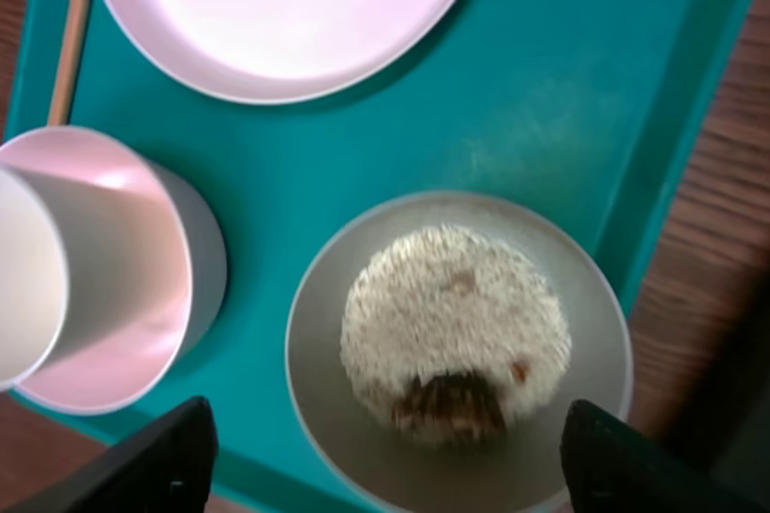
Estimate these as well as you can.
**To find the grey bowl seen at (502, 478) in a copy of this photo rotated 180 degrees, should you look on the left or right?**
Left

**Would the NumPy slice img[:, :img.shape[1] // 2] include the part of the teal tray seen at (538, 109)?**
No

